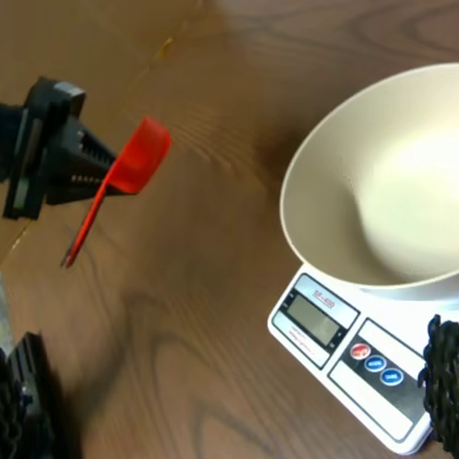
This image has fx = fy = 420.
fingertip-to-white scale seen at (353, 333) lateral offset (centimetres; count right as positive): +11.1
the small red plastic scoop offset from gripper (L/R) (centimetres; count right as positive): -4.9
the white scale along-axis distance ahead of gripper (centimetres): 18.3
